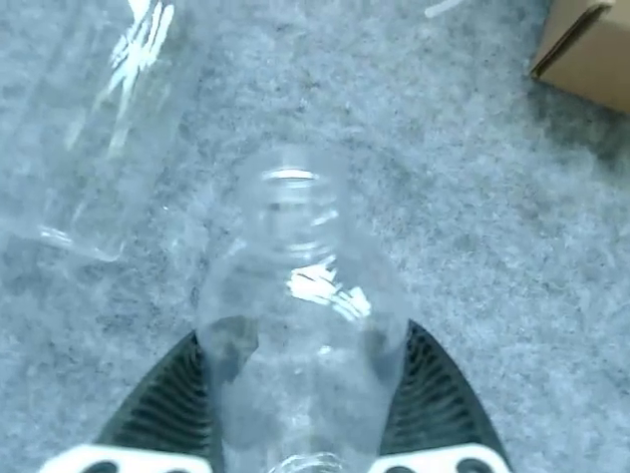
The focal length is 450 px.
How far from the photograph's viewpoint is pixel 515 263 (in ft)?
0.528

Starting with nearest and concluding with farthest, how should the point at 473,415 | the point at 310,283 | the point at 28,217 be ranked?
the point at 473,415 → the point at 310,283 → the point at 28,217

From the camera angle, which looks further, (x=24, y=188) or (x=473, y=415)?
(x=24, y=188)

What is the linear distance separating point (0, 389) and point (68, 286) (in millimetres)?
38

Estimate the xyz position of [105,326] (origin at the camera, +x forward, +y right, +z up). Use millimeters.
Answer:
(152, -70, -30)

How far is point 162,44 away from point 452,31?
111 millimetres

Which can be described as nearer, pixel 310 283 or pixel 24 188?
pixel 310 283

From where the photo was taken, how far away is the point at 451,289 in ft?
0.519

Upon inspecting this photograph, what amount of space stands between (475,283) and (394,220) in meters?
0.037

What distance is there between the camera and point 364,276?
14.3 cm

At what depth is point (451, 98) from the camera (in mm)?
170

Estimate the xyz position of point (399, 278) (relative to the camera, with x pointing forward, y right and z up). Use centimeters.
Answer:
(15.7, 3.0, -1.5)

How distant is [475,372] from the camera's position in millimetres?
153

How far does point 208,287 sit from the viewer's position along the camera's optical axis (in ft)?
0.492

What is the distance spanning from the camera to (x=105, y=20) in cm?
17.0

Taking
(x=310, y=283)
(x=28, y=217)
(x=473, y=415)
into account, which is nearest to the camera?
(x=473, y=415)

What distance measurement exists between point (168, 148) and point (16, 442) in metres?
0.108

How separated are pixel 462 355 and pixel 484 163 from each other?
0.071m

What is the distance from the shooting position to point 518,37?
176 millimetres

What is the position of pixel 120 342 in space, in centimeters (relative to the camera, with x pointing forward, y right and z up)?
(15.1, -6.4, -3.5)

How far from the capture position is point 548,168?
0.167 metres

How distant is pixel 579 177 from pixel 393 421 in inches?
5.05
